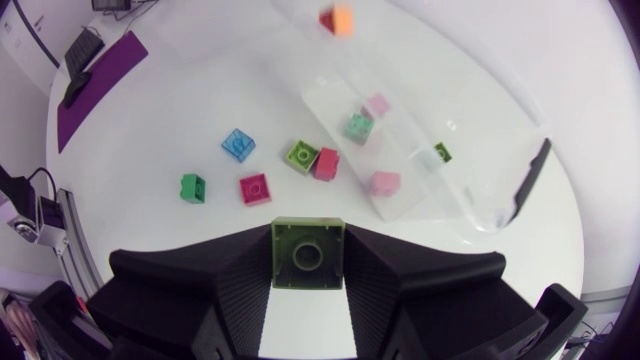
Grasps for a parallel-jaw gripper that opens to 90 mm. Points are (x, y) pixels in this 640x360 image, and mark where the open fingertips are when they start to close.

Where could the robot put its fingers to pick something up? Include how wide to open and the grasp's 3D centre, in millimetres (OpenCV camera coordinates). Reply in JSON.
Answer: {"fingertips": [[304, 160], [349, 176]], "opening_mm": 62, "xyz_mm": [20, 0, 287]}

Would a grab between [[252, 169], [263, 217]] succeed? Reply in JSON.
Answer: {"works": true}

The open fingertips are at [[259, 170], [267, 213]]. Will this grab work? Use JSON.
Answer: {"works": true}

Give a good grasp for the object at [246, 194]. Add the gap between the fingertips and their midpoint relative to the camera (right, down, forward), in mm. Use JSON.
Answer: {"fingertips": [[236, 198], [278, 186]], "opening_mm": 55, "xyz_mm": [-66, 30, 275]}

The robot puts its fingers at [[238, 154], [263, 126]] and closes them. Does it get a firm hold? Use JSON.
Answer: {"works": false, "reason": "finger_hits_object"}

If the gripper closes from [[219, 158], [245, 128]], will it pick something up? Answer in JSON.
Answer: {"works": true}

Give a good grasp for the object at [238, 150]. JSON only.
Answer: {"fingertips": [[228, 164], [252, 134]]}

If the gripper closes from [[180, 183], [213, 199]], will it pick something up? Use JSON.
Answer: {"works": true}

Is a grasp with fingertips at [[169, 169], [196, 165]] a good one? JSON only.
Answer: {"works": false, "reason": "misses"}

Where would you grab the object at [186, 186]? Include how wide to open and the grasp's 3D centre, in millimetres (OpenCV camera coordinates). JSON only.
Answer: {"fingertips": [[175, 195], [217, 189]], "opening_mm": 63, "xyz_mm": [-151, 32, 270]}

